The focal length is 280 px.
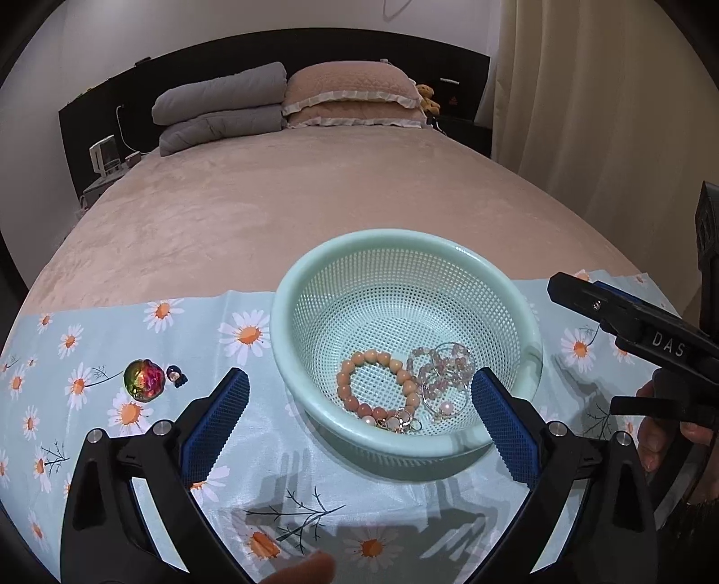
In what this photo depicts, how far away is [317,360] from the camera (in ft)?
0.786

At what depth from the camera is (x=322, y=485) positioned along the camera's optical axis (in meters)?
0.166

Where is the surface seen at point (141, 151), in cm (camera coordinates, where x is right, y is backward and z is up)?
(-131.4, -111.5, 85.2)

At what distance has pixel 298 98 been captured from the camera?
3.336 ft

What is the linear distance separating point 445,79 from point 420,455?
6.429 feet

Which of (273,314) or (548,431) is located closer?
(548,431)

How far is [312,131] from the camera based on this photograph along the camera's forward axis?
3.248ft

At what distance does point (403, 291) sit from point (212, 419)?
0.248 m

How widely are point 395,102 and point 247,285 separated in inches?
48.41

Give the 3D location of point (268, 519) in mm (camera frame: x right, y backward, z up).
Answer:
(-64, -138, -160)

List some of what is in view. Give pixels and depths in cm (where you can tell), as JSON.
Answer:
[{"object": "mint green mesh basket", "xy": [288, 315]}, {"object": "curtain", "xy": [607, 90]}, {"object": "pink crystal bracelet", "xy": [443, 364]}, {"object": "daisy-print cloth", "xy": [252, 449], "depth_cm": 17.9}, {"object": "beige bed", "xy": [315, 202], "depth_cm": 47.0}, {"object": "peach bead bracelet", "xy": [360, 360]}]

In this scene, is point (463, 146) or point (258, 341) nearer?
point (258, 341)

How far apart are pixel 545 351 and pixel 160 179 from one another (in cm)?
99.3

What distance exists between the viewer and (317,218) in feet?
1.408

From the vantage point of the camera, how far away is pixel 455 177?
618 mm

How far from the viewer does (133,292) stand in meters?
0.294

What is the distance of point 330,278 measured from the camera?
255 mm
